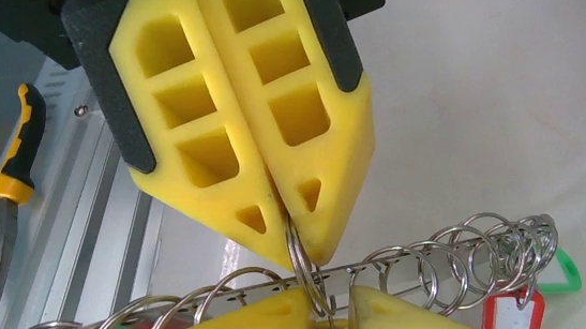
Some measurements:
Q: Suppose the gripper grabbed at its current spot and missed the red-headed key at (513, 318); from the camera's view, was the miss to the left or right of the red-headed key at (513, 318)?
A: Left.
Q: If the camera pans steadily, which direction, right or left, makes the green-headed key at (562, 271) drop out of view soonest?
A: Left.
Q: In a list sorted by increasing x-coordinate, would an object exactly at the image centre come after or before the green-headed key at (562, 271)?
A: Before.
